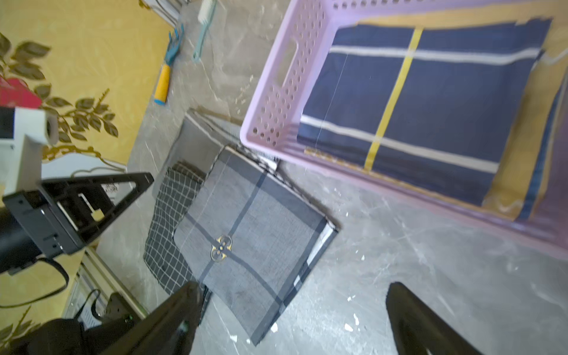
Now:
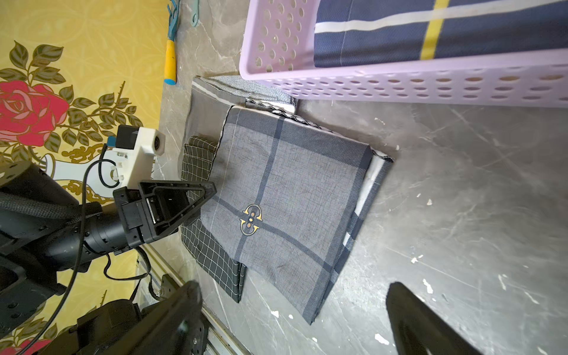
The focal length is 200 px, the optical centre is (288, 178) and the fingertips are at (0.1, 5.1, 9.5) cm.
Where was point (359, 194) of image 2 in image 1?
[311, 250]
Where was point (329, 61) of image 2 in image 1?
[307, 142]
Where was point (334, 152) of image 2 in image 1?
[300, 213]
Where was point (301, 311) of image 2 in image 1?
[250, 334]
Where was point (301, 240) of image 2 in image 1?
[261, 274]
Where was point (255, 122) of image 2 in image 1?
[242, 168]
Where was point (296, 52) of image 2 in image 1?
[284, 124]
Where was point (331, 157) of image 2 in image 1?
[297, 216]
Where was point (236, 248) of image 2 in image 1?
[203, 270]
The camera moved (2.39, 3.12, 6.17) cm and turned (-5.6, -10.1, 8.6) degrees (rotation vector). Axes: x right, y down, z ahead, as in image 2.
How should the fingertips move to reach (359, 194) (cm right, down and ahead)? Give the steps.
Match in image 1: (311, 250)
Lens distortion: small, but non-square pixels can throw off triangulation
Estimated depth ≈ 19.7 cm
Right of the camera = (x − centre x) × depth ÷ focal length = (359 − 288) × 19.7 ÷ 200 = 7.0 cm
Down from the camera = (y − centre y) × depth ÷ focal length = (194 − 178) × 19.7 ÷ 200 = 1.6 cm
From the fingertips = (right, down, depth) − fingertips = (7.0, 1.6, 19.7) − (0.1, 5.1, 9.5) = (6.9, -3.5, 10.2) cm
Is that point where the fingertips would close? no
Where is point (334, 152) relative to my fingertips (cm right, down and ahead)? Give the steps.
Match in image 1: (300, 213)
Lens distortion: small, but non-square pixels can throw off triangulation
Estimated depth ≈ 21.0 cm
Right of the camera ≈ 4.9 cm
Down from the camera ≈ -2.5 cm
From the fingertips = (right, down, depth) − fingertips = (4.9, -2.5, 21.0) − (0.1, 5.1, 9.5) = (4.8, -7.6, 11.5) cm
Is that point where the fingertips would close? no
